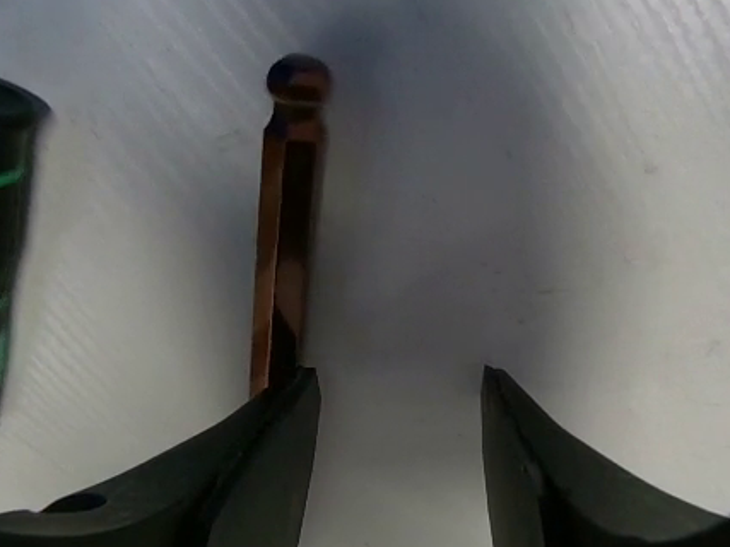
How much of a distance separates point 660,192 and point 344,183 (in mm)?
59

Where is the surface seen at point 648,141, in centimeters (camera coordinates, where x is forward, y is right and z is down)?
(11.4, 5.0, -2.3)

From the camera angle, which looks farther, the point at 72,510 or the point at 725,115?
the point at 725,115

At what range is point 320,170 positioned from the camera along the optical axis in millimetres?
130

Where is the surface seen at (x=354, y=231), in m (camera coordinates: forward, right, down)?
(0.135, -0.002, -0.008)

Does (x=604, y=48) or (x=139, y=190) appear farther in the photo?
(x=139, y=190)

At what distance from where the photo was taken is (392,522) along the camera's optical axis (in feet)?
0.57

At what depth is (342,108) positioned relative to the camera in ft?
0.41

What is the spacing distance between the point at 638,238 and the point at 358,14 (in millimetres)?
65

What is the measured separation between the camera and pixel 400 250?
0.444 ft

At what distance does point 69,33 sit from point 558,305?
4.15 inches

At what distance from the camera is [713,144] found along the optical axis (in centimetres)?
11.2

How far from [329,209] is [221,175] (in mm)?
22

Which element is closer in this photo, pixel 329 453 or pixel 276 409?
pixel 276 409

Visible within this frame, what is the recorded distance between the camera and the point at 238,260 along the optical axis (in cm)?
14.5

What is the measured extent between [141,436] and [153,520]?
118 millimetres

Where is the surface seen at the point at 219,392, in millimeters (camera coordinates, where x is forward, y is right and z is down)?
(164, -35, 29)

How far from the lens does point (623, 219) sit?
12.2 cm

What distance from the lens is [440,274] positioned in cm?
13.6

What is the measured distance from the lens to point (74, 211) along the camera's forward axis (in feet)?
0.48

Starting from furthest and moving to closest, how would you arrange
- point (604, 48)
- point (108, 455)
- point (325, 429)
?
point (108, 455) → point (325, 429) → point (604, 48)

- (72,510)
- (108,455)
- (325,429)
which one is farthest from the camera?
(108,455)

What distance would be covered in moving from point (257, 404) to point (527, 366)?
5.8cm
